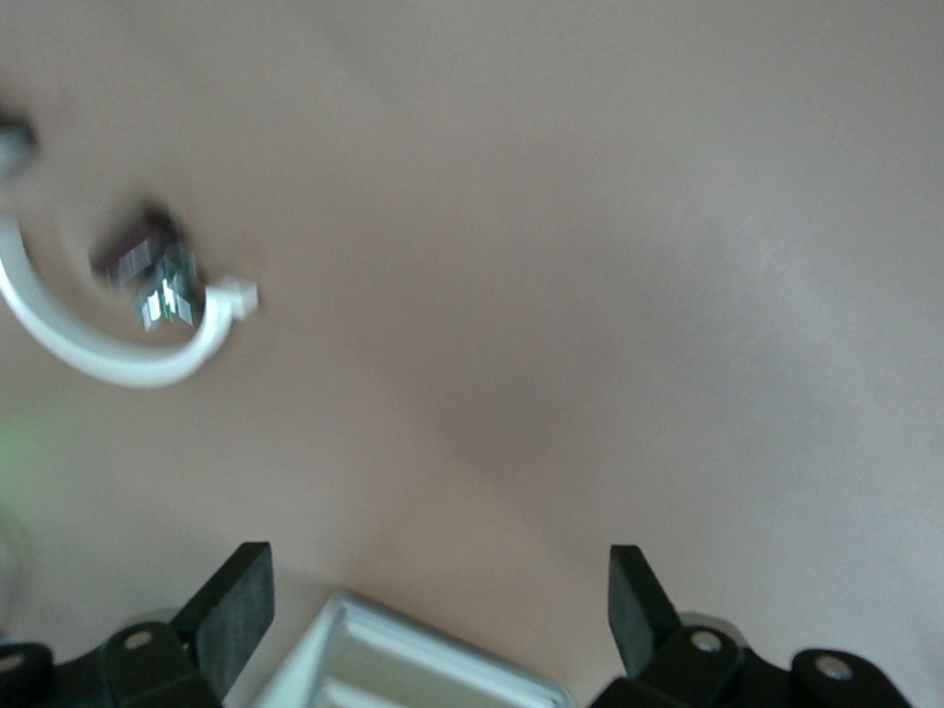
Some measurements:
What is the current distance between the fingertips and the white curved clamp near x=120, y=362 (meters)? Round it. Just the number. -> 0.38
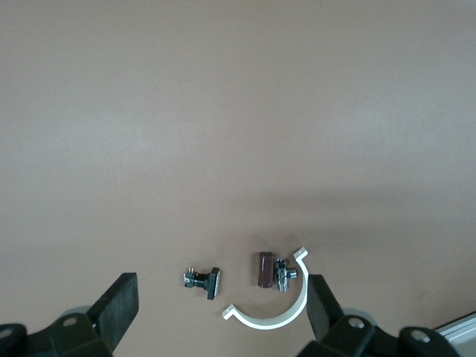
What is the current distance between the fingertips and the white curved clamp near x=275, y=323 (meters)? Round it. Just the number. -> 0.44
